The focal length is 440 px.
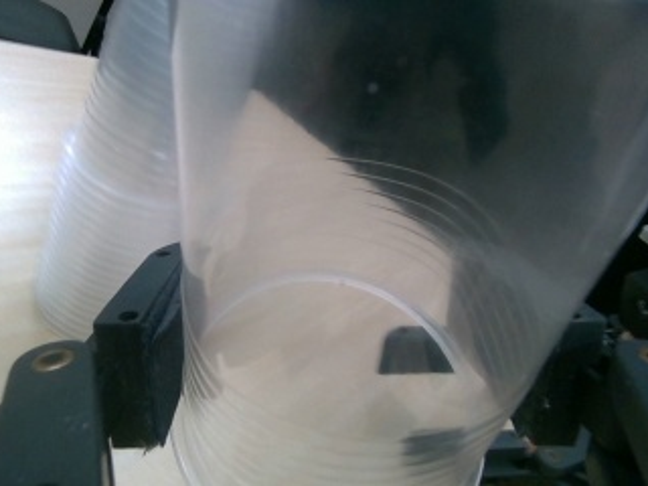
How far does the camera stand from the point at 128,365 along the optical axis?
0.07 meters

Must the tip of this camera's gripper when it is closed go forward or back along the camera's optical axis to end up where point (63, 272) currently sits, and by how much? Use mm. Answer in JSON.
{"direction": "forward", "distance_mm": 75}

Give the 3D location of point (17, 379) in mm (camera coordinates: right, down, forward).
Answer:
(-43, 19, 58)

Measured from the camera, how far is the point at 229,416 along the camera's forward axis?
0.250 feet

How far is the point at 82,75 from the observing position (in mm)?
418

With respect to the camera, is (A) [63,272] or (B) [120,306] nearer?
(B) [120,306]

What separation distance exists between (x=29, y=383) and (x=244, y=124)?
0.05 meters

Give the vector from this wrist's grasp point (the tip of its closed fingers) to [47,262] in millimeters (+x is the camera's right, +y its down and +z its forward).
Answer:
(-129, 1, 80)

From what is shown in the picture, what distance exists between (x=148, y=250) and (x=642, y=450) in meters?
0.17

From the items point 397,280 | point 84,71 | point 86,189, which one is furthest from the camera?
point 84,71

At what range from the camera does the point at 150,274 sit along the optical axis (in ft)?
0.27

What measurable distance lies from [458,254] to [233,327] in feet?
0.12

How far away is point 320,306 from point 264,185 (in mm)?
20

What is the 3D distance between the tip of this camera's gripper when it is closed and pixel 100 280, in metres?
0.12

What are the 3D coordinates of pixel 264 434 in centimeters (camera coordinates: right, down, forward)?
(-1.0, 3.3, 7.5)

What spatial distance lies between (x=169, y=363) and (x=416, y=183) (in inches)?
2.07

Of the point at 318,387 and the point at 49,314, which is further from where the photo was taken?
the point at 49,314

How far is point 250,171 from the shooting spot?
0.203ft

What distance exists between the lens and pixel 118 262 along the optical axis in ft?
0.59

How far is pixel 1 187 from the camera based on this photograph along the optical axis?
253 millimetres

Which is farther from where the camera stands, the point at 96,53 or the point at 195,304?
the point at 96,53

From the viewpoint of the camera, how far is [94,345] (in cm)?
6.7

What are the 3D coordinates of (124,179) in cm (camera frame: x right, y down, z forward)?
(-7.7, -2.5, 16.3)

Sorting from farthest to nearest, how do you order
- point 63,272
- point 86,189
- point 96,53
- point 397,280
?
point 96,53 → point 63,272 → point 86,189 → point 397,280

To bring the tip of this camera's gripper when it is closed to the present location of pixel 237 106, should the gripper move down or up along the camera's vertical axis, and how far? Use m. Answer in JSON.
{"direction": "up", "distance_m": 0.026}

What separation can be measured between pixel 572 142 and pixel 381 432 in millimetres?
51

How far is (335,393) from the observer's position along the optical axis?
7.1 cm
